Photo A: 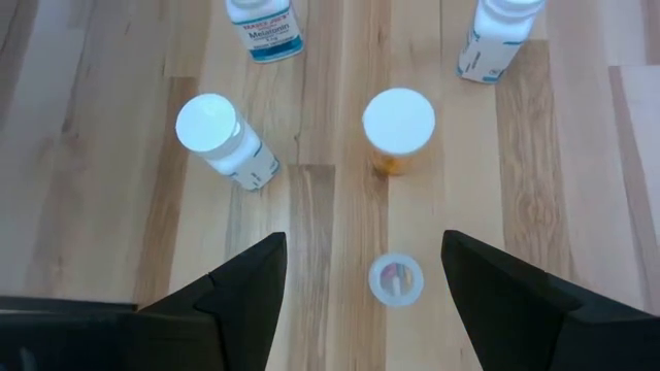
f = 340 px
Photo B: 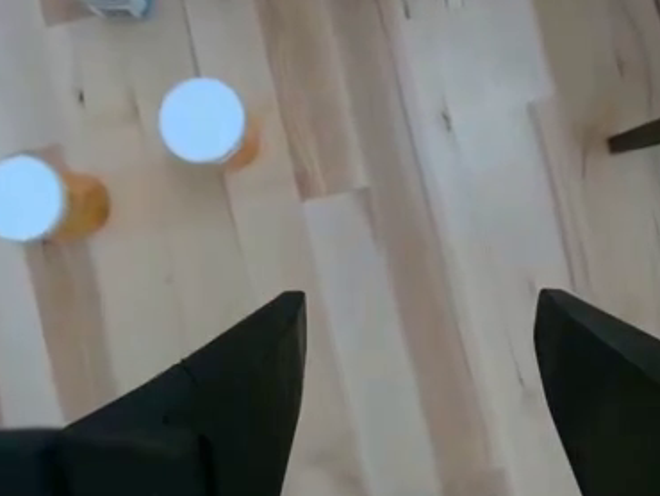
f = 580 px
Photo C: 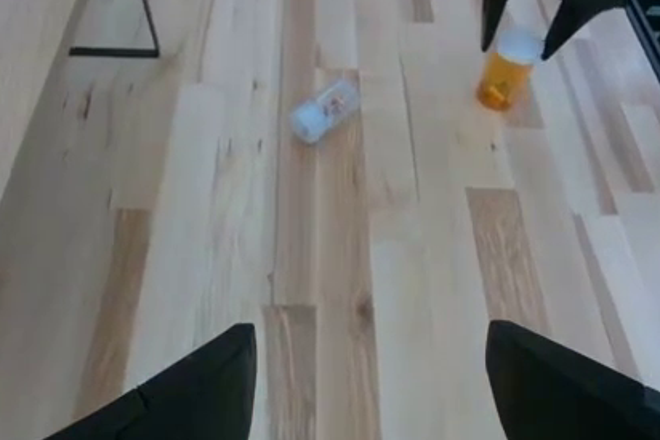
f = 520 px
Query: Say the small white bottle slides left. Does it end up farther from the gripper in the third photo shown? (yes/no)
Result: yes
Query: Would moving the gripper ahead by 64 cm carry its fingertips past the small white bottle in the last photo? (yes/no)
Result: yes
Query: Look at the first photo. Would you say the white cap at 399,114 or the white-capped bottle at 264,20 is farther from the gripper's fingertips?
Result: white-capped bottle
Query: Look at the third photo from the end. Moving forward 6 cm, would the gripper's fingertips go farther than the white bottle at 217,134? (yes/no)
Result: no
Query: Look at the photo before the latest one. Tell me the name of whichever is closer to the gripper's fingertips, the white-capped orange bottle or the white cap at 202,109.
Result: white cap
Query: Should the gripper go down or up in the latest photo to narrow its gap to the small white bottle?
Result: up
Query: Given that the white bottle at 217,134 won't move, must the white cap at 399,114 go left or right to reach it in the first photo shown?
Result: left
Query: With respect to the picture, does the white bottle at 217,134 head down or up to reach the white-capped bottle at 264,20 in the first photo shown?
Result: up
